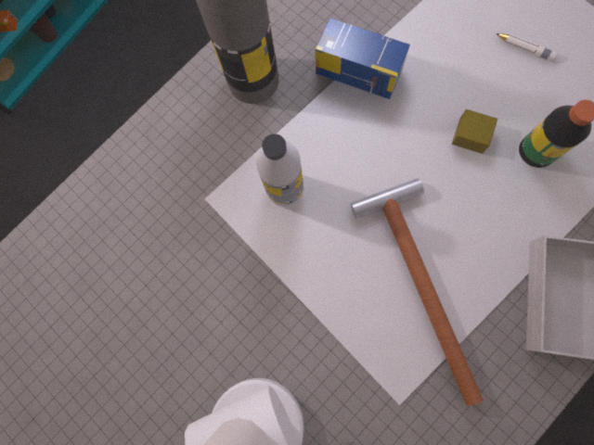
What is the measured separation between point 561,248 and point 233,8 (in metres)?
0.575

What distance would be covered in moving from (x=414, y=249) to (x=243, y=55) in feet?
1.222

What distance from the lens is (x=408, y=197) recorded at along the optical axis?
72.0 centimetres

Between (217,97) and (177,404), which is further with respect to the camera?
(217,97)

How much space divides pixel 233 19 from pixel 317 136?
0.818ft

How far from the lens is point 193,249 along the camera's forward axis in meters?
0.740

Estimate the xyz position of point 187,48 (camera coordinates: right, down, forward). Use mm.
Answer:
(-372, -588, 1567)

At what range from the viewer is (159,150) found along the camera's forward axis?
2.560 ft

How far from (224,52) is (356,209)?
0.979 ft

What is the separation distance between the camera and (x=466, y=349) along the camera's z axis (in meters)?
0.688

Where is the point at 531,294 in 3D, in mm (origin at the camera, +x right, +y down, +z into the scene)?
(338, 104, 686)

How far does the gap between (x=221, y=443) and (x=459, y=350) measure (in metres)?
0.382

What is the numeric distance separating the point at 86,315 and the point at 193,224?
0.219m

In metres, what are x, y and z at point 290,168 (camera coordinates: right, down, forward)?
(-0.009, -0.071, 0.609)

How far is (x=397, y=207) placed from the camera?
713 millimetres

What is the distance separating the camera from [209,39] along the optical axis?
1.570m

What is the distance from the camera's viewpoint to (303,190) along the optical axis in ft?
2.422

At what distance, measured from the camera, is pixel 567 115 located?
2.063ft

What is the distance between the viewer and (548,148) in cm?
67.7
